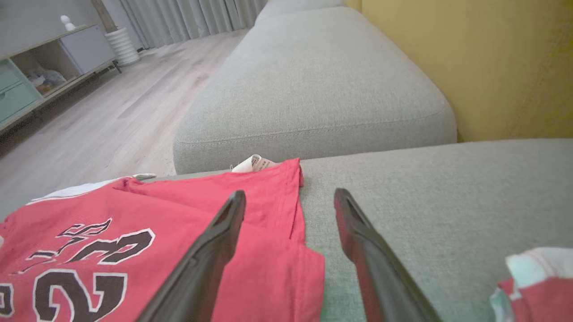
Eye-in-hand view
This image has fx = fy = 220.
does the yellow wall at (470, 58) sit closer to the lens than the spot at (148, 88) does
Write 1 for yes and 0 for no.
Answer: 1
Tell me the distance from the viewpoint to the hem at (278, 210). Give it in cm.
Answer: I'd estimate 20.0 cm.
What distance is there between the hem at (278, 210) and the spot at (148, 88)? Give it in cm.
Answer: ~207.5 cm
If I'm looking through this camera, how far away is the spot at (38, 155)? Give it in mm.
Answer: Close to 1278 mm.
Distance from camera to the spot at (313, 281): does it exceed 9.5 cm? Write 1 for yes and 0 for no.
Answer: 1
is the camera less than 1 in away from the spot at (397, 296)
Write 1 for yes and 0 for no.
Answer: 0
